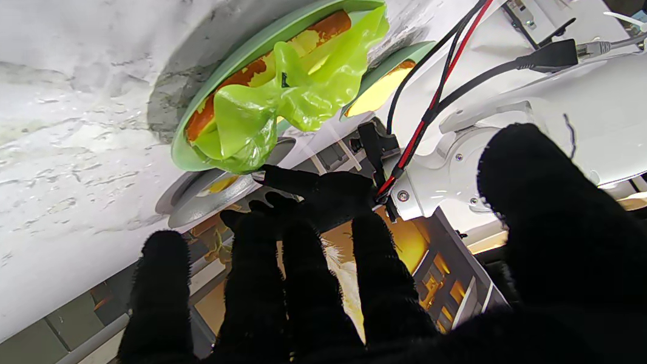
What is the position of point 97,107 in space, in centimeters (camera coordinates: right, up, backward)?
(-10.4, 3.4, -14.8)

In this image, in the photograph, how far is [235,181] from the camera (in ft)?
1.350

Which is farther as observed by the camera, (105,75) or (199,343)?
(199,343)

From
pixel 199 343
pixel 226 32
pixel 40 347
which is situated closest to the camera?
pixel 226 32

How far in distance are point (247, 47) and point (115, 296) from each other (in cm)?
51.8

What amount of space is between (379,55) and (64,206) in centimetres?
34.3

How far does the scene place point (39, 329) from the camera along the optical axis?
1.442ft

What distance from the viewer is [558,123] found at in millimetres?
293

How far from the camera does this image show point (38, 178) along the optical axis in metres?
0.165

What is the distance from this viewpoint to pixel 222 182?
382mm

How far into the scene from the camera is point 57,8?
0.318 ft

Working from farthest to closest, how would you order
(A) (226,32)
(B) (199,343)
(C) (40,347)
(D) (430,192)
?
1. (B) (199,343)
2. (C) (40,347)
3. (D) (430,192)
4. (A) (226,32)

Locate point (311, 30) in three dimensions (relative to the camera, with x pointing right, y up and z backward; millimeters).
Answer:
(-8, 92, -200)

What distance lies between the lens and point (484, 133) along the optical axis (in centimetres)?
29.9

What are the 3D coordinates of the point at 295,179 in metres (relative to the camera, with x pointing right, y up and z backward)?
(-0.031, 0.003, -0.358)

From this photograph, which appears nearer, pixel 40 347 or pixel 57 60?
pixel 57 60

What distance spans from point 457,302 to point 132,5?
4.308 ft

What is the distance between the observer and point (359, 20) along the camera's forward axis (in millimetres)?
211

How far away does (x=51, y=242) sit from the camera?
0.244 metres

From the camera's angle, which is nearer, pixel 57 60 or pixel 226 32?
pixel 57 60

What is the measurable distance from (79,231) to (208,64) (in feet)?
0.624

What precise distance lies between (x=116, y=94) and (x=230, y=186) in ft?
0.917

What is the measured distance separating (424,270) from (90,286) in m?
0.967
